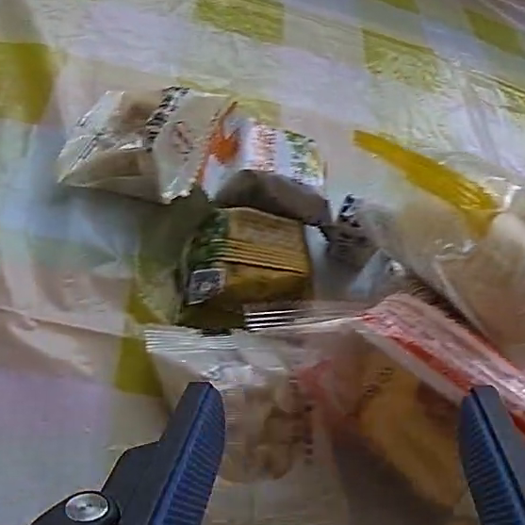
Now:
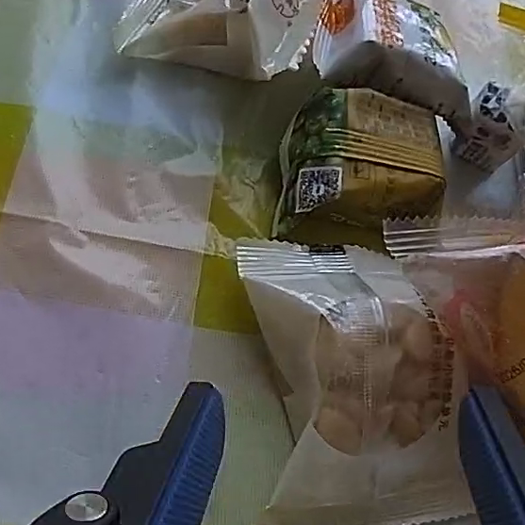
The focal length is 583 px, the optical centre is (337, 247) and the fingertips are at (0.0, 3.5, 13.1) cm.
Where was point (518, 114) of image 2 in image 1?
[369, 219]
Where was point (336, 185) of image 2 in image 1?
[219, 282]
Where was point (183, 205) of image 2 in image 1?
[107, 300]
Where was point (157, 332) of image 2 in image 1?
[88, 393]
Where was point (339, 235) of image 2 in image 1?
[226, 320]
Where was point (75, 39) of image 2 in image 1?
[26, 169]
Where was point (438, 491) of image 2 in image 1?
[310, 517]
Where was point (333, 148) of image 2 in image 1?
[217, 254]
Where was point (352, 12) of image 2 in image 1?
[238, 146]
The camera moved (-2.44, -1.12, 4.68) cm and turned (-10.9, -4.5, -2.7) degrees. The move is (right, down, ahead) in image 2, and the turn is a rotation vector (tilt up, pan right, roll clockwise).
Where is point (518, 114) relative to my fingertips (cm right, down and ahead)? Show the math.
In image 1: (369, 219)
Lens distortion: too large to triangulate
Estimated depth ≈ 16.4 cm
Right of the camera ≈ 5.4 cm
Down from the camera ≈ -4.0 cm
Offset = (right, down, depth) - fingertips = (5.4, -4.0, 16.4) - (0.0, 3.5, 13.1) = (5.4, -7.5, 3.3) cm
Between the fingers? no
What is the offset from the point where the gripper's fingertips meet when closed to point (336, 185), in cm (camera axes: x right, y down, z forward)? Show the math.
In image 1: (219, 282)
Lens distortion: small
With the camera's turn undone = (219, 282) rotated by (10.9, 4.5, 2.7) degrees = (267, 166)
Disparity in x = 267 - 336 = -69 px
Pixels from centre = 267 - 337 = -70 px
Depth = (focal length · move right - pixels from centre · move ahead) / disparity = (583 · (-2.44) - (-70) · 4.68) / (-69) = (-1422.52 - (-327.6)) / (-69) = -1094.92 / (-69) = 15.9 cm
Right of the camera = (x - centre x) · depth / focal length = (336 - 337) · 15.9 / 583 = 0.0 cm
Down from the camera = (y - centre y) · depth / focal length = (185 - 247) · 15.9 / 583 = -1.7 cm
Offset = (right, down, depth) - fingertips = (0.0, -1.7, 15.9) - (0.0, 3.5, 13.1) = (0.0, -5.2, 2.8) cm
Between the fingers? no
